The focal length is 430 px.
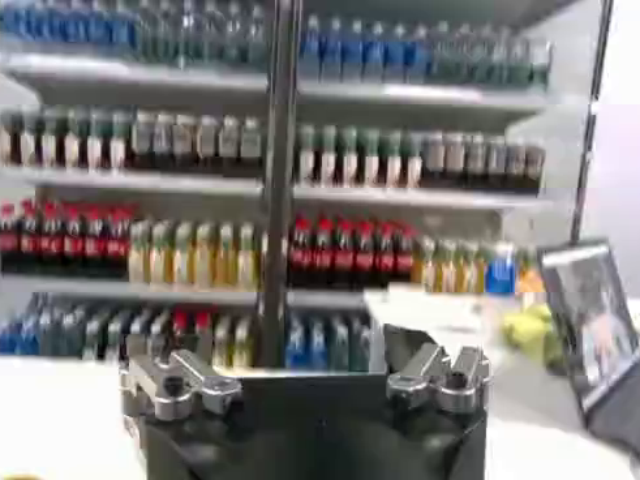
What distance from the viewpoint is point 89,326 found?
1.382 metres

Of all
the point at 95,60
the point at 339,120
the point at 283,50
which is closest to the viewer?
the point at 283,50

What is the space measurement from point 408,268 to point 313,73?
2.396 feet

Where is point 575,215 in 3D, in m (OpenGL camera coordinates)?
(0.822, 0.077, -1.445)

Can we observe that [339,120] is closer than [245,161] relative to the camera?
No

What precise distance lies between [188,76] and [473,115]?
1050 millimetres

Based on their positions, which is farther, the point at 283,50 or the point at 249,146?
the point at 249,146

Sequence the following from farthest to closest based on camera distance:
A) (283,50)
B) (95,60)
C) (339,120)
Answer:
1. (339,120)
2. (95,60)
3. (283,50)

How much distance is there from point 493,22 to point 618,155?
2.832ft

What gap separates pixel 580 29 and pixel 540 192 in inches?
23.23

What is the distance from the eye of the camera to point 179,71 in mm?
1354

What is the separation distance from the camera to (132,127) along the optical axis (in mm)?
1380

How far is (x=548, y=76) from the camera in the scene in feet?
5.045

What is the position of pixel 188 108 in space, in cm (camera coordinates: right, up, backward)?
(-51.2, 50.7, -164.9)

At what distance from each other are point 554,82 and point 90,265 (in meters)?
1.722

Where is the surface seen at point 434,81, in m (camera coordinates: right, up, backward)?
(0.390, 0.542, -1.517)

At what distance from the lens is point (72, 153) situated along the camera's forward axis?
135.1 centimetres

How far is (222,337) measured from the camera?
1418 millimetres

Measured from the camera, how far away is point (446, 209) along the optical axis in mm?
1811

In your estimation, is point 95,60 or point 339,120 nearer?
point 95,60

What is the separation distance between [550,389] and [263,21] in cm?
130.0

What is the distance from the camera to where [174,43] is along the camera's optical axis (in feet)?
4.534

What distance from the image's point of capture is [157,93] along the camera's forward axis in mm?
1544
